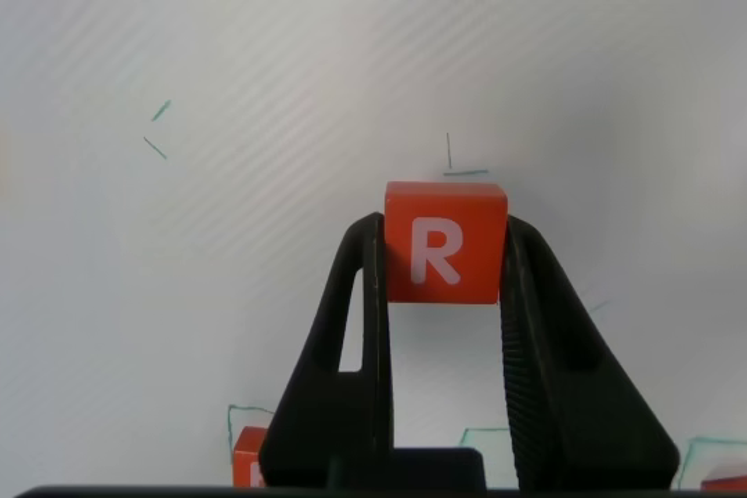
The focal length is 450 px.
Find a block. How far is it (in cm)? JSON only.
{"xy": [443, 216], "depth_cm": 10.8}
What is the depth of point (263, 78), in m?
0.153
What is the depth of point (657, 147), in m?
0.159
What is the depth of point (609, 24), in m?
0.145
